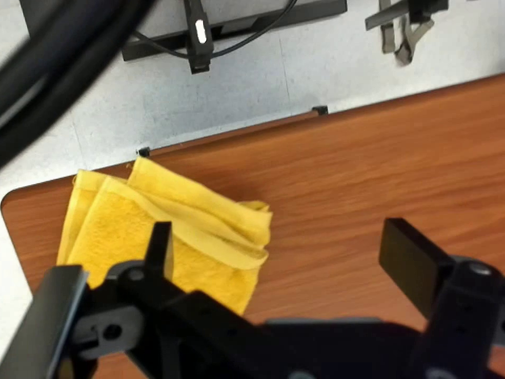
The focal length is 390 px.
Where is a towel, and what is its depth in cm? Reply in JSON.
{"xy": [191, 226], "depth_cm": 33.1}
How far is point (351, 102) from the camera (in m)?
1.05
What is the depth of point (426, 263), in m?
0.12
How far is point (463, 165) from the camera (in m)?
0.36
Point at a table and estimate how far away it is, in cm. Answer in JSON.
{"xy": [349, 173], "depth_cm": 35.8}
